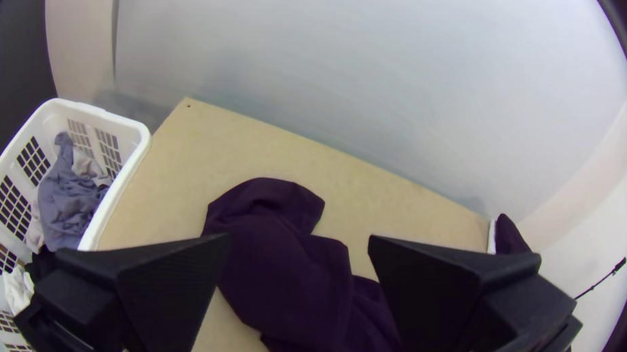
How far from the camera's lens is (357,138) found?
0.645 meters

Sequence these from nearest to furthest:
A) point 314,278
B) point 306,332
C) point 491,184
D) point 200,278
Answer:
point 200,278 → point 306,332 → point 314,278 → point 491,184

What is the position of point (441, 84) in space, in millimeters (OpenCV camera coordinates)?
(323, -230, 491)

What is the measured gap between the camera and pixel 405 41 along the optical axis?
1.414 feet

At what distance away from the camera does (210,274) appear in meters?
0.081

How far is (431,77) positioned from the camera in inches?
18.99

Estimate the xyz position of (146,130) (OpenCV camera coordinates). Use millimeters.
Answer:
(-294, -84, 330)

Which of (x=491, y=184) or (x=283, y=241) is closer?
(x=283, y=241)

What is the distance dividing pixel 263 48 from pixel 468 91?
0.527 m

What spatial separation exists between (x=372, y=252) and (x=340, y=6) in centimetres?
49.2

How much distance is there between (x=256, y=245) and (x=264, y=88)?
1.435ft

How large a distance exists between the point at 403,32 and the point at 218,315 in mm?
612

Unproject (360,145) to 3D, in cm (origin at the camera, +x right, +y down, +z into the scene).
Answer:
(13.5, -8.7, 66.3)

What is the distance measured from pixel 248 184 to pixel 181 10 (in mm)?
484

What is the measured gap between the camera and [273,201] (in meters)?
0.308

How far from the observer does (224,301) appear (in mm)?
247

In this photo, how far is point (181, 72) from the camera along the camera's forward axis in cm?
52.3

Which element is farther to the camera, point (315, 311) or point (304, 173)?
point (304, 173)

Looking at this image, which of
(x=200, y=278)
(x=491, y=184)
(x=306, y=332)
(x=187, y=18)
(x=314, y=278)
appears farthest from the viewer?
(x=491, y=184)

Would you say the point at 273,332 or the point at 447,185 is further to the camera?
the point at 447,185

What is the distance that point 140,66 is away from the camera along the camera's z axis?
0.499m

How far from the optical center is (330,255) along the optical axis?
27.0 cm

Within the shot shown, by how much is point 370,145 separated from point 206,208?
19.28 inches
